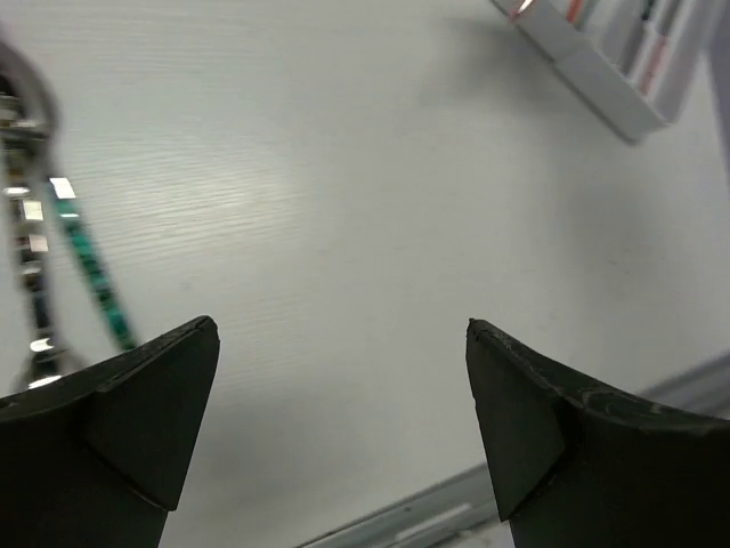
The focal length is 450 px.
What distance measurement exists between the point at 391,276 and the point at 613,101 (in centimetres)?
30.2

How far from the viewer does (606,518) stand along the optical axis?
6.9 centimetres

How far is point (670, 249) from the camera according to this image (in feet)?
1.63

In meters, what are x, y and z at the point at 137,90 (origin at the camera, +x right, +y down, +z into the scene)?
(-0.147, -0.126, 0.298)

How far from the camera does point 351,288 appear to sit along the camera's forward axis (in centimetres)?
35.1

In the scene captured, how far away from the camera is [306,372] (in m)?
0.33

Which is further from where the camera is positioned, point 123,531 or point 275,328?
point 275,328

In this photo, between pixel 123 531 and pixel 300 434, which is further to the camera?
pixel 300 434

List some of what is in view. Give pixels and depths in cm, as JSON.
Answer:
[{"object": "teal-handled utensil", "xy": [97, 280], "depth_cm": 28.2}]

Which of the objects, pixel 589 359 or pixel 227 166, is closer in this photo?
pixel 227 166

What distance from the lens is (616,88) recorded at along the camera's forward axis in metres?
0.43

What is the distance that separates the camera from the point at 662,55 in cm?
50.1

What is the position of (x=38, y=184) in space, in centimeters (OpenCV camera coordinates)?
(-19.7, -5.8, 27.4)

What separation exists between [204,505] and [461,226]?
29.3 cm

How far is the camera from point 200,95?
0.31 meters

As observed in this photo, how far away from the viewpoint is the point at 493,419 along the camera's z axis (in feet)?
0.39

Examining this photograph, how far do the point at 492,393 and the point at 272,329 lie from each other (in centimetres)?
22.9

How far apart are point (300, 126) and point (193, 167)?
0.09 metres
